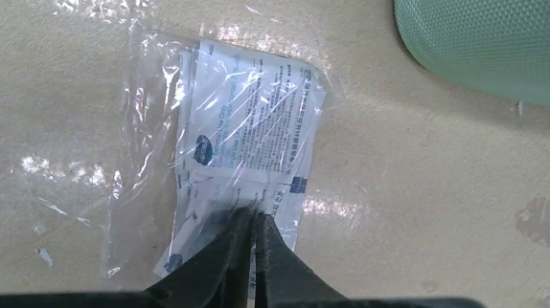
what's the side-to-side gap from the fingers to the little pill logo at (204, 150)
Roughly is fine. Left 18 mm.
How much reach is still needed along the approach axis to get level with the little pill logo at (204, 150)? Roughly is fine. Approx. 18 mm.
